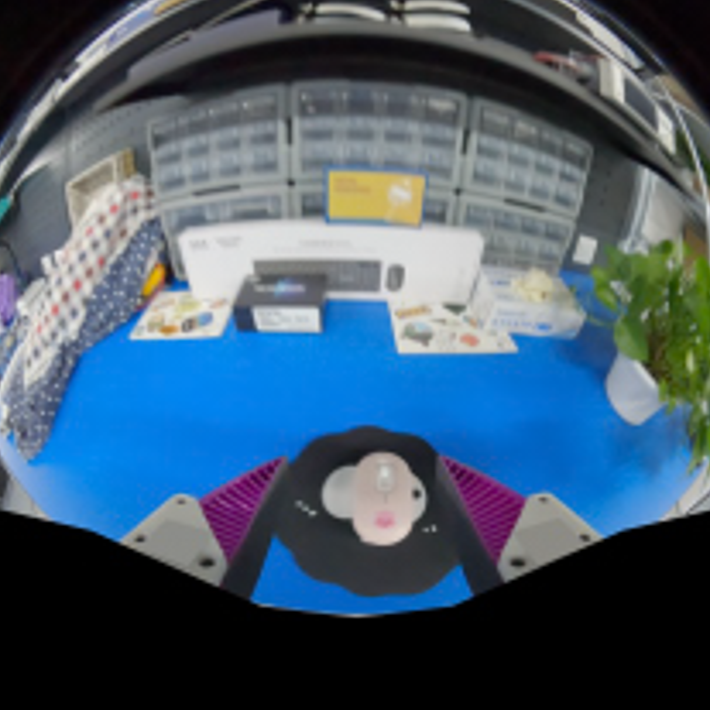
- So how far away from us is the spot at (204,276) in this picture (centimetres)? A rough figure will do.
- 50 centimetres
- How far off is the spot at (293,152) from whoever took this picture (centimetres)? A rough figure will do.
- 41 centimetres
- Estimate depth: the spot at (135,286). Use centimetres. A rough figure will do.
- 47 centimetres
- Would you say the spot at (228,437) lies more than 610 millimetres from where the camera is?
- no
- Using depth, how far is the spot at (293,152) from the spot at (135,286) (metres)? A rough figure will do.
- 0.40 metres
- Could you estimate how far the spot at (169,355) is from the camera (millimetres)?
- 433 millimetres
